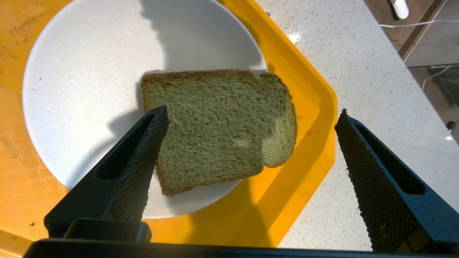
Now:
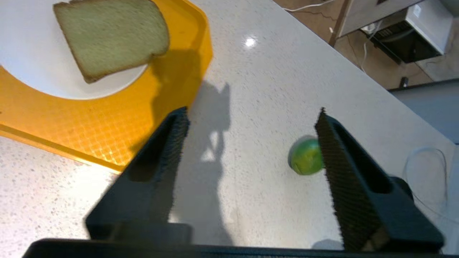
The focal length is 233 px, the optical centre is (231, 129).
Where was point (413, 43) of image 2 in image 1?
out of view
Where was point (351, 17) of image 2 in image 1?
[422, 47]
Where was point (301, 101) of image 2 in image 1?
hidden
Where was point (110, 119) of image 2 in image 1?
[178, 231]
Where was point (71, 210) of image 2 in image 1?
out of view
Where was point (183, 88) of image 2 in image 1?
[286, 206]
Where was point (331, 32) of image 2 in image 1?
hidden
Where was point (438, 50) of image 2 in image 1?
out of view
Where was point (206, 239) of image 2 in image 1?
out of view
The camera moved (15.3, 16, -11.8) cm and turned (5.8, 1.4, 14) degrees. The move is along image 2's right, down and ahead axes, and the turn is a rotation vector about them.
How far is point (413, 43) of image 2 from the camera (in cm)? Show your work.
In image 1: out of view, so can't triangulate
Depth by eye ≈ 166.9 cm
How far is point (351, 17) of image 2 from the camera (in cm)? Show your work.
In image 1: (422, 47)
Lens distortion: small
With the camera's turn undone = (422, 47) rotated by (-5.8, -1.4, -14) degrees = (385, 34)
Disparity in x = 385 − 351 = 34 px
Pixels from centre = 385 − 231 = 154 px
Depth = (focal length × move right − pixels from centre × move ahead) ÷ disparity = (233 × 15.3 − 154 × (-11.8)) ÷ 34 = (3564.9 − (-1817.2)) ÷ 34 = 5382.1 ÷ 34 = 158.3 cm
